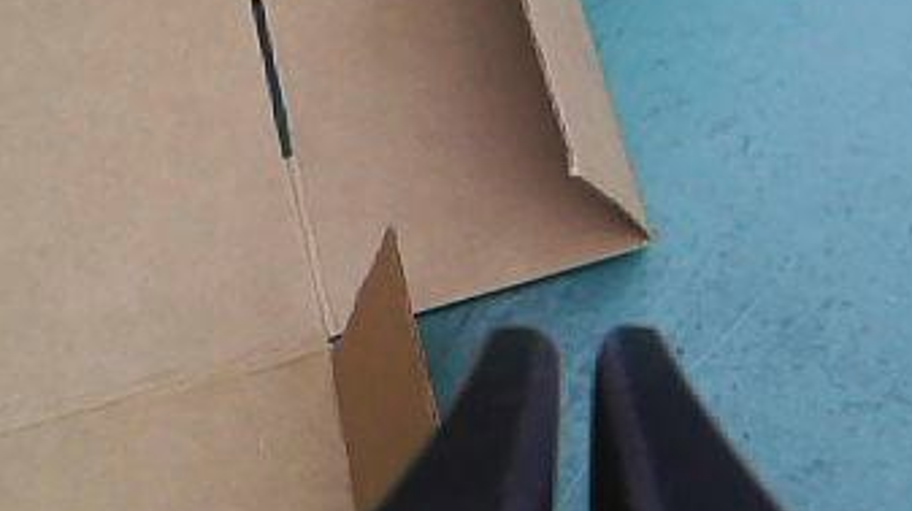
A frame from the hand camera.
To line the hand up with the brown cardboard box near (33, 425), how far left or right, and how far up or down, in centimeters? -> 15.9 to the left, 17.0 down
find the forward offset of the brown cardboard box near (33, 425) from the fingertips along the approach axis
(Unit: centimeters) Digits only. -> 23.7
